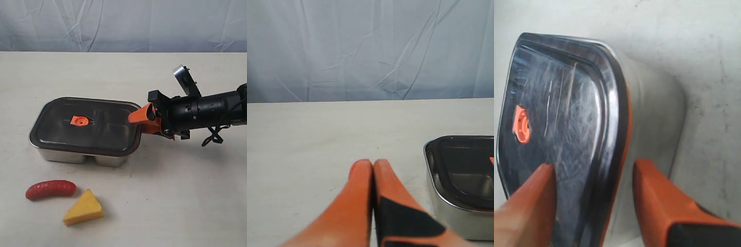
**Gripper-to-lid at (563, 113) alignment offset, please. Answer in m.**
left by 0.019 / up by 0.019

